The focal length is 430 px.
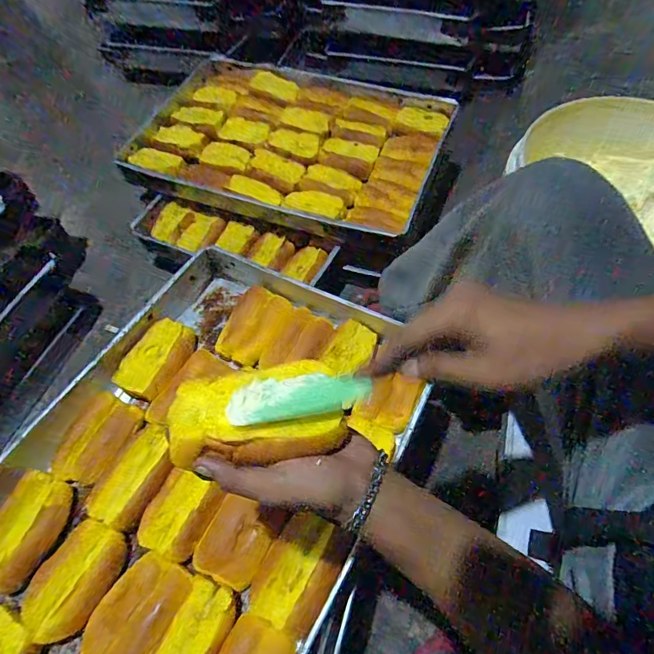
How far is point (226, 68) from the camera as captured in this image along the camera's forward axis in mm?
1115

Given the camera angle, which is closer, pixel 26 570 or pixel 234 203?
pixel 26 570

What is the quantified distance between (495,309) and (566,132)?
394 mm

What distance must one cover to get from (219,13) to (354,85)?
52.4 centimetres

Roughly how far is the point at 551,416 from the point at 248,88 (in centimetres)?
101.8

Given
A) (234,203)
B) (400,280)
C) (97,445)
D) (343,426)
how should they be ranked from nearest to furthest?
(343,426) < (97,445) < (400,280) < (234,203)

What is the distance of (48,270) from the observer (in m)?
0.830

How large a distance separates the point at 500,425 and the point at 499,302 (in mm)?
134

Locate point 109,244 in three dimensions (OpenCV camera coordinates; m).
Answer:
(-0.441, -0.166, 0.916)

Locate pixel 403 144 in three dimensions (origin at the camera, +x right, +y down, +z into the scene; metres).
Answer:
(0.168, -0.394, 0.943)

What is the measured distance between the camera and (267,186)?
88.6 centimetres

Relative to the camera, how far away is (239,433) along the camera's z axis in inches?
10.87

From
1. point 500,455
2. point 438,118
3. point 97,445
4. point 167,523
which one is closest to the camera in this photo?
point 500,455

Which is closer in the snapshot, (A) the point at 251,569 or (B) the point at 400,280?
(A) the point at 251,569

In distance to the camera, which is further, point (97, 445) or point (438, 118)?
point (438, 118)

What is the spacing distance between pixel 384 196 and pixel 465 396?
1.680ft

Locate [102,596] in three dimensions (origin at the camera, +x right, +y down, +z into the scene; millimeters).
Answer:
(-240, 289, 461)

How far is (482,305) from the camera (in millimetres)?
471

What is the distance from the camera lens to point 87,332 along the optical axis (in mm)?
884

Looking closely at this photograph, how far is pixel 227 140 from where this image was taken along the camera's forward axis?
0.981m

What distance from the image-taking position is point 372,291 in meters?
0.870

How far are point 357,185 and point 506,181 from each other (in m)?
0.485

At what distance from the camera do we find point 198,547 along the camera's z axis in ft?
1.569
